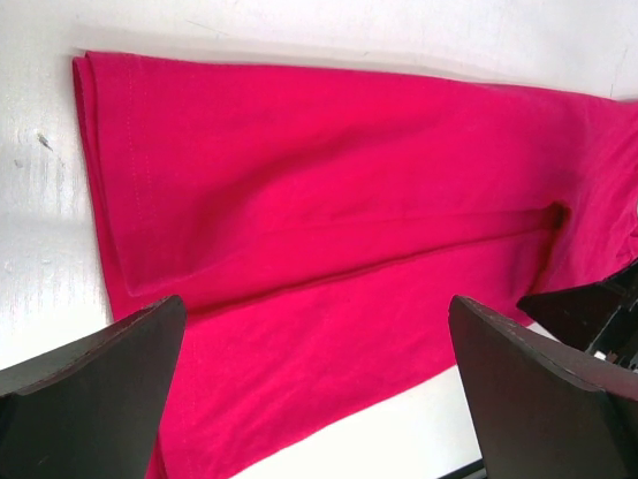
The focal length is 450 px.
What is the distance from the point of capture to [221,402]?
261mm

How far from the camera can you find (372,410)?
0.358 m

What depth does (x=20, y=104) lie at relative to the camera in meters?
0.181

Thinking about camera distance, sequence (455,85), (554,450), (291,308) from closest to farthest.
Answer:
1. (554,450)
2. (291,308)
3. (455,85)

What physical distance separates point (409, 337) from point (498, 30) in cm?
24.3

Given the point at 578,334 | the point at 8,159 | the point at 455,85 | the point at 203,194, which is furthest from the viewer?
the point at 578,334

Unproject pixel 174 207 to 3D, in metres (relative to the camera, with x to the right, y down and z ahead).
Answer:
(-0.070, -0.015, 0.218)

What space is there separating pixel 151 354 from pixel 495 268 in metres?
0.350

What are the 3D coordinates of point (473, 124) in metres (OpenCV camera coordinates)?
(0.112, -0.083, 0.340)

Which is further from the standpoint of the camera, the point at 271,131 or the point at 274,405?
the point at 274,405

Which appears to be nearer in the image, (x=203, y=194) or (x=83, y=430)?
(x=83, y=430)

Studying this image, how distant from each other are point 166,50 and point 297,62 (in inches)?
2.85

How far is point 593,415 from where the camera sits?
72mm

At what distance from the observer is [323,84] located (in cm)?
25.6

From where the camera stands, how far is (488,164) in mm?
365

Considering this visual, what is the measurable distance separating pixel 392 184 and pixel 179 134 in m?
0.145

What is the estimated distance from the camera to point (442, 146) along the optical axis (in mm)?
326

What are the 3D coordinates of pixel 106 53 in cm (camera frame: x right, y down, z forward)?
(-8.8, -7.7, 19.1)

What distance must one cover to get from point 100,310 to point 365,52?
20.7cm

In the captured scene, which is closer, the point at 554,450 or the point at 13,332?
the point at 554,450

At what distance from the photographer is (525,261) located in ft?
1.439

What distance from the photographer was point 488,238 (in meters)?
0.396

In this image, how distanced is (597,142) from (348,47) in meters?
0.325
